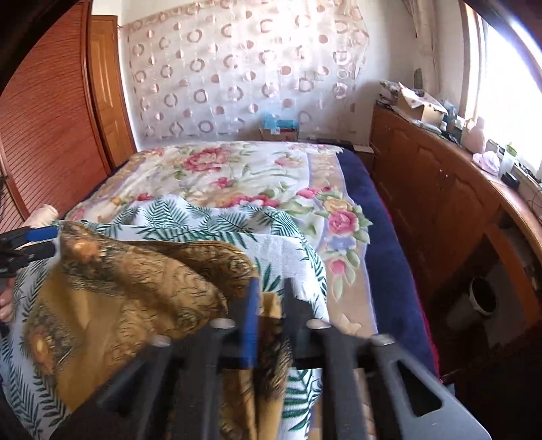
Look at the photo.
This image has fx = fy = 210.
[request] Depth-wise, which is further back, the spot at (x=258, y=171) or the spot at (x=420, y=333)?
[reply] the spot at (x=258, y=171)
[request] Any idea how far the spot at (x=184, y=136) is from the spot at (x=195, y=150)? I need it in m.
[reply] approx. 0.89 m
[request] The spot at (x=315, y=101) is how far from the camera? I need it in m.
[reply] approx. 1.59 m
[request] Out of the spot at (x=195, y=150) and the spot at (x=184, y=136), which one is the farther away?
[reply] the spot at (x=184, y=136)
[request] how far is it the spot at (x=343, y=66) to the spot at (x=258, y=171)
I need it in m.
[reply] approx. 1.37 m
